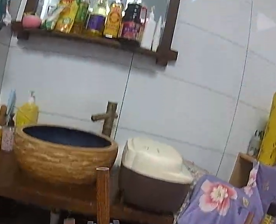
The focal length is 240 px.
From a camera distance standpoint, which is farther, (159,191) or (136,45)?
(136,45)

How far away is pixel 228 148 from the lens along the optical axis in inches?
48.38

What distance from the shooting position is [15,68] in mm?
1019

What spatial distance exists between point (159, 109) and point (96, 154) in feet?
1.69

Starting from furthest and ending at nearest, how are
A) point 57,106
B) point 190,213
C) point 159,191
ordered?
point 57,106 → point 190,213 → point 159,191

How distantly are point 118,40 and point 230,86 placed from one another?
2.042ft

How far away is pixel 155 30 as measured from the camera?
1049 millimetres

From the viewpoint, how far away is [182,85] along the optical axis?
3.801 feet

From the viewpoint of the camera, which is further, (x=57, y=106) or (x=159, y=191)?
(x=57, y=106)

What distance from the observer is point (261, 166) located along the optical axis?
1012 mm

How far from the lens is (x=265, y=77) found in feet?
4.05

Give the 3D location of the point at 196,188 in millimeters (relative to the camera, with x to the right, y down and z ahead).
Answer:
(210, 259, 785)

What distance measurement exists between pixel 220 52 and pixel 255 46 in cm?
24.9

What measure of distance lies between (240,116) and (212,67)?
30.4 cm

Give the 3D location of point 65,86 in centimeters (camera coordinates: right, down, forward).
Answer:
(-33.1, -13.0, 106.6)

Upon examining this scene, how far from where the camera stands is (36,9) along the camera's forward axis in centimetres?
100.7

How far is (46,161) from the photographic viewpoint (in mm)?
658

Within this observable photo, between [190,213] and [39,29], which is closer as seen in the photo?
[190,213]

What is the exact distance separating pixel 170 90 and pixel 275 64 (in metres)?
0.71

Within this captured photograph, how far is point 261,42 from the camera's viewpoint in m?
1.22

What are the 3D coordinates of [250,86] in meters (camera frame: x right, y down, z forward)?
(0.626, -0.169, 1.223)

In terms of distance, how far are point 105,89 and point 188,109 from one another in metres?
0.42

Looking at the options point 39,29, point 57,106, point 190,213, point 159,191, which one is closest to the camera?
point 159,191
